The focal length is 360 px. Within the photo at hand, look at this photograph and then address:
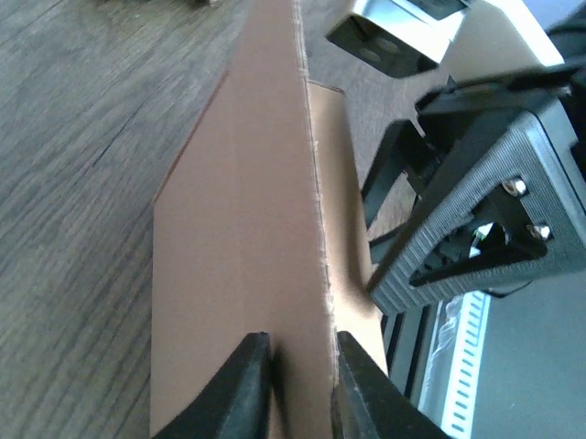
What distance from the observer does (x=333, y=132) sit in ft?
0.538

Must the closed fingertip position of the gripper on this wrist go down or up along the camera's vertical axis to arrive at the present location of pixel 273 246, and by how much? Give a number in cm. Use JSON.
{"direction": "up", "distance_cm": 2.8}

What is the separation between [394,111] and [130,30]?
0.313 meters

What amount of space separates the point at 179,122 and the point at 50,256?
158 millimetres

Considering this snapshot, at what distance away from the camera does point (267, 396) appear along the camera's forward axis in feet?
0.275

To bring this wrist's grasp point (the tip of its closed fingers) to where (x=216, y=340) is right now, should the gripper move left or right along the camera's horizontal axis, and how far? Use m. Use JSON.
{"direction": "left", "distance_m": 0.033}

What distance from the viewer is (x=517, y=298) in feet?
1.473

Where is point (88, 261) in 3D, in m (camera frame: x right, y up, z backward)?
(-0.158, -0.029, -0.270)

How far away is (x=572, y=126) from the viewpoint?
0.371ft

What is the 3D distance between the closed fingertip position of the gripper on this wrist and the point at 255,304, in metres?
0.024

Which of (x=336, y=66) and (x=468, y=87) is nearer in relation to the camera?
(x=468, y=87)

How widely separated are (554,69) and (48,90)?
0.347 m

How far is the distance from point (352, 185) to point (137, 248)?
0.664ft

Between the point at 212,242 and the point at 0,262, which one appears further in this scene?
the point at 0,262

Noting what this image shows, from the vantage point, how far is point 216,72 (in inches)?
14.49

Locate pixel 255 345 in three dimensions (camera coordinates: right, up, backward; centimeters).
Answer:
(-1.0, -2.9, -8.4)

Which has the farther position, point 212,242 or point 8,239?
point 8,239

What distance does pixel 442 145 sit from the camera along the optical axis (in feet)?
0.563

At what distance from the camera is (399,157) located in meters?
0.180

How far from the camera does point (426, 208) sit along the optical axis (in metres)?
0.127

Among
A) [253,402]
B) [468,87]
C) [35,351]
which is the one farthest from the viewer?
[35,351]

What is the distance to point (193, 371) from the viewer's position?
17.0 cm

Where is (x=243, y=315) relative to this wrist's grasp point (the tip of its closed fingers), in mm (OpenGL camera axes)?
(-19, 3, -27)

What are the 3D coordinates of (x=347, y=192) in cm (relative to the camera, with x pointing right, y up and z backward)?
(2.2, 1.3, -15.7)

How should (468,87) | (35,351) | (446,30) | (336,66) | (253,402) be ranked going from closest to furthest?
(253,402) < (446,30) < (468,87) < (35,351) < (336,66)

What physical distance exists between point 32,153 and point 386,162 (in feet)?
0.888

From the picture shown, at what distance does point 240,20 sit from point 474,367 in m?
0.464
